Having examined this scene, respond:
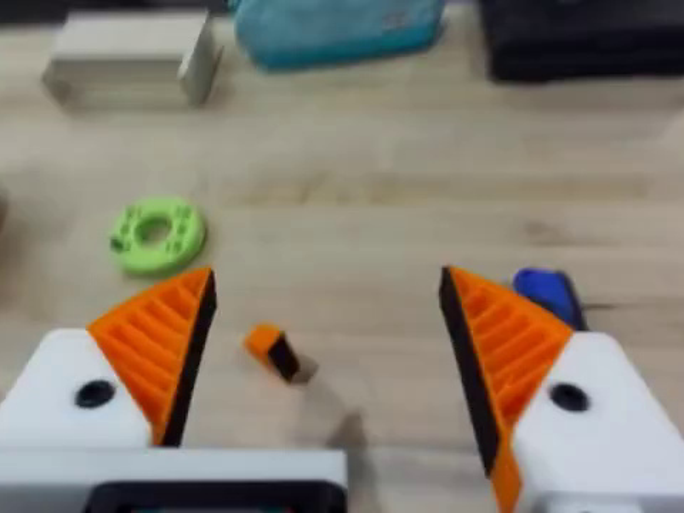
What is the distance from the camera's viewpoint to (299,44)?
59.2 cm

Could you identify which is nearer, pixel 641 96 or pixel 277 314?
pixel 277 314

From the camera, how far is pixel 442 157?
52.7 centimetres

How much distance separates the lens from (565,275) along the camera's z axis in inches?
16.36

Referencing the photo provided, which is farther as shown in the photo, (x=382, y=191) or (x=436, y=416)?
(x=382, y=191)

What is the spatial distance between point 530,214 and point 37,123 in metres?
0.567

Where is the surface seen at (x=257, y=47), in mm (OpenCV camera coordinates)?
(-98, -242, 595)

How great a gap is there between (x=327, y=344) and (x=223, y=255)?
0.443 feet

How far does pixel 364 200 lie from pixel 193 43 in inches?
10.86

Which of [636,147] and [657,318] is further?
[636,147]

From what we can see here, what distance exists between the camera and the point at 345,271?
470mm

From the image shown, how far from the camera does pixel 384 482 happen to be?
381 mm

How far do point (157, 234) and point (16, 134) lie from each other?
0.857 feet

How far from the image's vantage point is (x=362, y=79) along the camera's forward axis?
59.8 cm

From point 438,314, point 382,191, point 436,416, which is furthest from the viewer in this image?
point 382,191

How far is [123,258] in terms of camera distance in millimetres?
473

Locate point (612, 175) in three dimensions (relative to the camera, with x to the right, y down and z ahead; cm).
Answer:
(25.2, -7.6, 49.8)

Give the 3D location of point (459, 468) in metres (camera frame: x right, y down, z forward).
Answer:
(0.084, 0.152, 0.381)

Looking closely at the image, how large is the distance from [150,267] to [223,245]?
6.9 centimetres

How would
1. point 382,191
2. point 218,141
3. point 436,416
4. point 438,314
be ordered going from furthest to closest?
point 218,141 > point 382,191 > point 438,314 > point 436,416

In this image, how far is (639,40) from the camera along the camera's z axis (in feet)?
1.712

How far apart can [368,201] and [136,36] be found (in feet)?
1.143

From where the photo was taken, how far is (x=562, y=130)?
531mm
